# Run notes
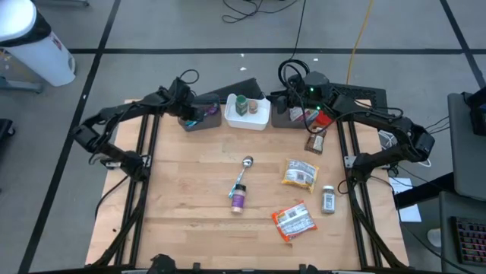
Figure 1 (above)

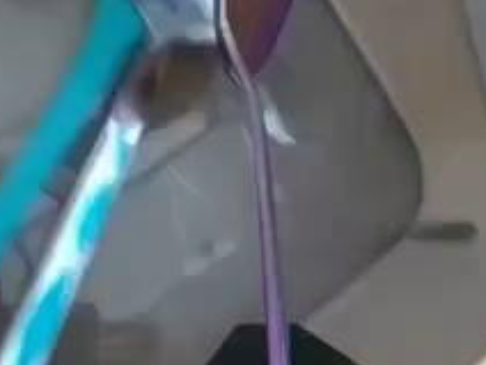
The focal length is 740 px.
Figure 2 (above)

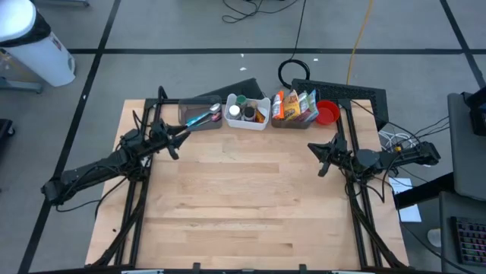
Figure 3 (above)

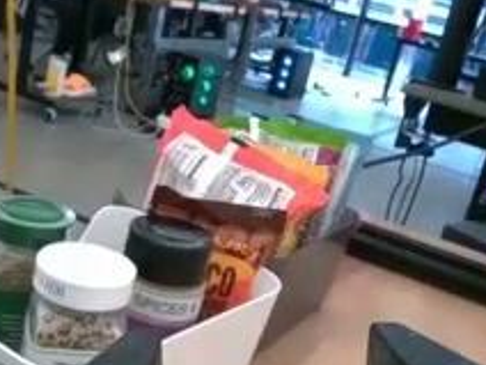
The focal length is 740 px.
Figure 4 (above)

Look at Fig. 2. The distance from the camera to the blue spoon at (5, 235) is 15 centimetres.
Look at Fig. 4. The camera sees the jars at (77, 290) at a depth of 30 centimetres.
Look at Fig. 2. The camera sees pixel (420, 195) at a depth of 21 centimetres.
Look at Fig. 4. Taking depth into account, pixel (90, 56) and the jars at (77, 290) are 470 centimetres apart.
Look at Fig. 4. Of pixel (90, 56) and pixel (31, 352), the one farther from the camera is pixel (90, 56).
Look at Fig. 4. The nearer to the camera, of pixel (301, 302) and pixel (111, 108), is pixel (301, 302).
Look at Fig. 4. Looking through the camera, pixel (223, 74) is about 539 centimetres away.
